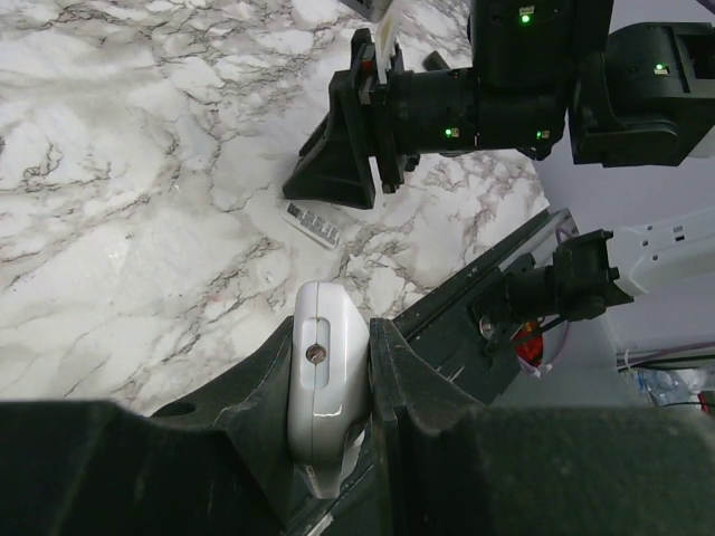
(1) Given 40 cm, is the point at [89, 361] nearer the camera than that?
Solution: yep
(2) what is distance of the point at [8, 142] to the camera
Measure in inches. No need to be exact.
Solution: It's roughly 10 in from the lens.
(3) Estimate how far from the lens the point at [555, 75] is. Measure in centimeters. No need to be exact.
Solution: Roughly 26 cm from the viewpoint.
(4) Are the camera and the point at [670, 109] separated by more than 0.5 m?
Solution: nope
